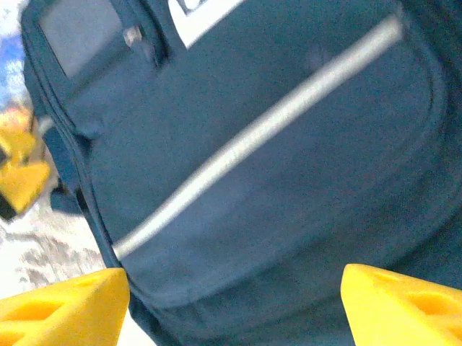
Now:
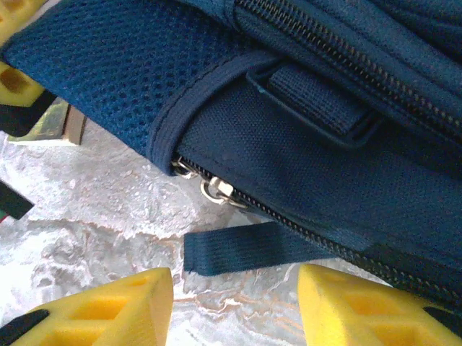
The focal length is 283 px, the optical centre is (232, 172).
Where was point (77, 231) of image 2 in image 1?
[43, 244]
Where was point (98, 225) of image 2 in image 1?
[57, 241]
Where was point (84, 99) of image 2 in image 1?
moved
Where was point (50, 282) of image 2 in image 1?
[27, 280]
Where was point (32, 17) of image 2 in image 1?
out of view
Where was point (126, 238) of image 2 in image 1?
[76, 251]
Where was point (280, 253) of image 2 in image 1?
hidden
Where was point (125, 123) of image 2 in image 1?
moved
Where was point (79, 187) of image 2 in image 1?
[42, 212]
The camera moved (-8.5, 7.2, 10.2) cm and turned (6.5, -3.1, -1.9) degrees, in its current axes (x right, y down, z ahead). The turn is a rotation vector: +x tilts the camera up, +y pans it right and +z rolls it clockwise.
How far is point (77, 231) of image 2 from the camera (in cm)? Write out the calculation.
In image 1: (43, 244)
Lens distortion: small
Corrected for the turn = (43, 244) rotated by (-6.5, 3.1, 1.9) degrees = (56, 270)
Parallax in y = 270 - 231 = 39 px
Pixels from centre = 270 - 172 = 98 px
Depth = (focal length × move down - pixels from centre × move ahead) / parallax = (283 × 7.2 - 98 × 10.2) / 39 = (2037.6 - 999.6) / 39 = 1038 / 39 = 26.6 cm
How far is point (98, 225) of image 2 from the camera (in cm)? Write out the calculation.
In image 1: (57, 241)
Lens distortion: small
Corrected for the turn = (57, 241) rotated by (-6.5, 3.1, 1.9) degrees = (69, 268)
Parallax in y = 268 - 225 = 43 px
Pixels from centre = 268 - 172 = 96 px
Depth = (focal length × move down - pixels from centre × move ahead) / parallax = (283 × 7.2 - 96 × 10.2) / 43 = (2037.6 - 979.2) / 43 = 1058.4 / 43 = 24.6 cm
